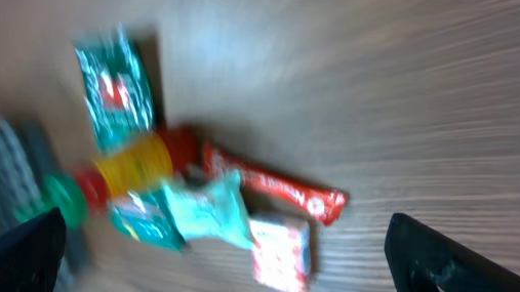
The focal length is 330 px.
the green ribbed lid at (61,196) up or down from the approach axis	Down.
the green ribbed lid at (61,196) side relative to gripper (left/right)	Left.
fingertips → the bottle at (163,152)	0.253 m.
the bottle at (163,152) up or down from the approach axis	Down.
